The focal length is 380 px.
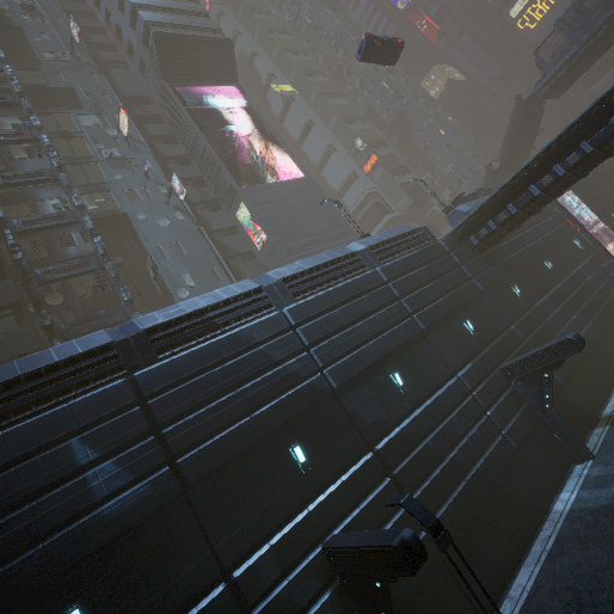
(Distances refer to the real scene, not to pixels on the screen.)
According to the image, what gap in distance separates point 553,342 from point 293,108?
58.8 meters

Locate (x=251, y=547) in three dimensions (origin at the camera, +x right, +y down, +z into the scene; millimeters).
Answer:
(-1546, 6529, 10691)

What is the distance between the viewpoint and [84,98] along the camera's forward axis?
108 ft

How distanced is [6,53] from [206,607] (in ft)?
162

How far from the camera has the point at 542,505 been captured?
52.5 ft

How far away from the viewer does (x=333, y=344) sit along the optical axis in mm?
15139

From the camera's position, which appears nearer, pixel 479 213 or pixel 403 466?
pixel 403 466

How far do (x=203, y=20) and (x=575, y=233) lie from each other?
42511 mm

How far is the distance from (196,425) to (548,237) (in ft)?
94.1

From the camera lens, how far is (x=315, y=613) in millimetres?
10456

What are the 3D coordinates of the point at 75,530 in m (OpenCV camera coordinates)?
(-5.47, 5.26, 9.01)

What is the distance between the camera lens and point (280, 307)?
15.4 m

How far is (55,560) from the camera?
8.62m

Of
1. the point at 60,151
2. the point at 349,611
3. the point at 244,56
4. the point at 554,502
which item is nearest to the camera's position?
the point at 349,611

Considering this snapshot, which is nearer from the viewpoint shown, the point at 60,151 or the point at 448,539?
the point at 448,539

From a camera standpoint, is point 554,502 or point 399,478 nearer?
point 399,478

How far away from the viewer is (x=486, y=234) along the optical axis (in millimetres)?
22499

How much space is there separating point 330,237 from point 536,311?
59.7ft

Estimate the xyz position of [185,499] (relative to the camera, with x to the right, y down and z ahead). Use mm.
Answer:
(-3331, 5226, 10525)

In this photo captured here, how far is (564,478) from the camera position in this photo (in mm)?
17369

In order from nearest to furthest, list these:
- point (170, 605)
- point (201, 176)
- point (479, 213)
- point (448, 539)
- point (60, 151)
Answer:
point (448, 539), point (170, 605), point (479, 213), point (60, 151), point (201, 176)

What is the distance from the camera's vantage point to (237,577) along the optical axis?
10036mm

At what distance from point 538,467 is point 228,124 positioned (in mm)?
50788
